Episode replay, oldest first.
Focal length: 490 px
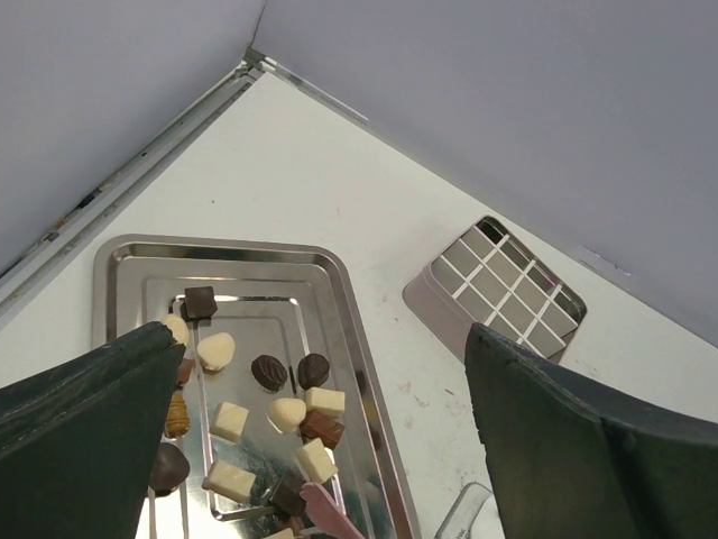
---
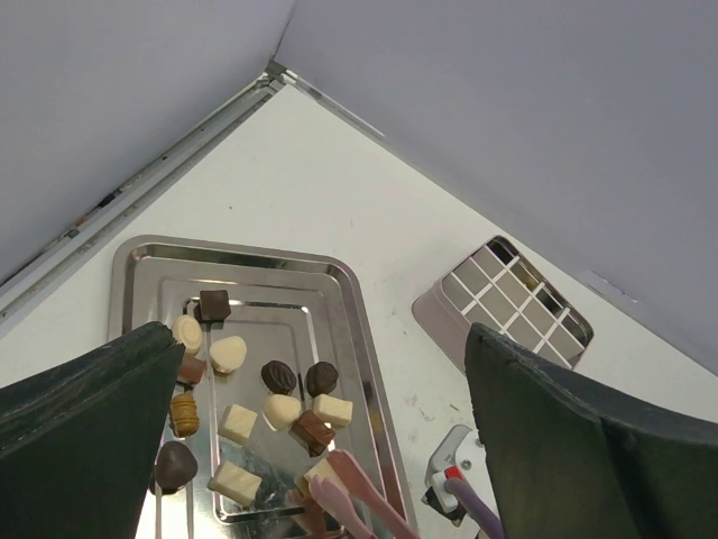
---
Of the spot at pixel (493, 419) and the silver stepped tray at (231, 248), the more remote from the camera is the silver stepped tray at (231, 248).
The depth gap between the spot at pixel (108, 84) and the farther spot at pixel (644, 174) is twelve inches.
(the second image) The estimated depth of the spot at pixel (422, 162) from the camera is thirty-one inches.
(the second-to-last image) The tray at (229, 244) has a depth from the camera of twenty inches.
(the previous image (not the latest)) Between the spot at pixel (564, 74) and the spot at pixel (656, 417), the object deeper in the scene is the spot at pixel (564, 74).
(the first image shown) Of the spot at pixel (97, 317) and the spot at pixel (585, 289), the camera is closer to the spot at pixel (97, 317).
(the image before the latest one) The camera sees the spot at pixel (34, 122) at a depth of fourteen inches.
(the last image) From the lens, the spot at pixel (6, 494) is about three inches away.
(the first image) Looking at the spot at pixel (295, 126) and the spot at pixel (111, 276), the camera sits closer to the spot at pixel (111, 276).
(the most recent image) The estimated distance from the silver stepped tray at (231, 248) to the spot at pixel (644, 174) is twenty-three inches.
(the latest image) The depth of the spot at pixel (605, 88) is twenty-five inches.
